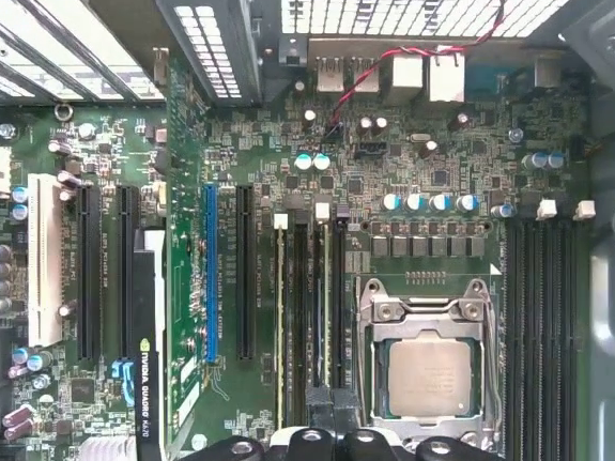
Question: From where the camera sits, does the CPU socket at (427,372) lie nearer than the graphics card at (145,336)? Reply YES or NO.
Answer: NO.

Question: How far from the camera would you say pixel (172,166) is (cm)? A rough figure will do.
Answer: Around 16 cm.

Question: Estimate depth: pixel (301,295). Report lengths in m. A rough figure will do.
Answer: Around 0.22 m.

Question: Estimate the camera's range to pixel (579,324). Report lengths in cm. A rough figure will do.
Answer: Around 23 cm.

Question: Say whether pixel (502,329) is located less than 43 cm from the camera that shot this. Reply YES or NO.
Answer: YES.

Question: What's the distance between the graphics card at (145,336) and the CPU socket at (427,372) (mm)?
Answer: Around 143 mm.

